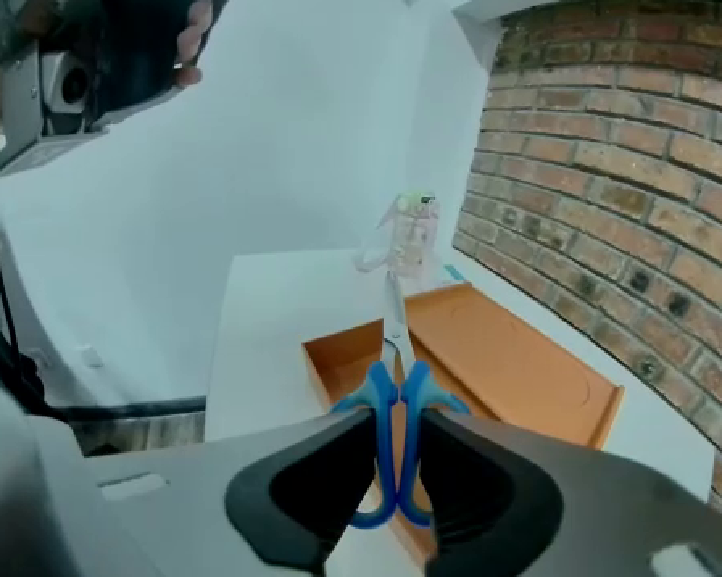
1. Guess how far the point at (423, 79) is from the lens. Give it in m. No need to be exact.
Around 0.47 m
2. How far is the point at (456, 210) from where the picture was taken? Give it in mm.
Around 670 mm
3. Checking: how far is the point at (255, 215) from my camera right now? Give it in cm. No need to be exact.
Around 55 cm
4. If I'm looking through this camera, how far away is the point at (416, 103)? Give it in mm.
Around 502 mm
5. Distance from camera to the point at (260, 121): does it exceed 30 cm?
Yes
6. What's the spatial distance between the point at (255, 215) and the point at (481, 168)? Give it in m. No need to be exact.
Around 0.59 m
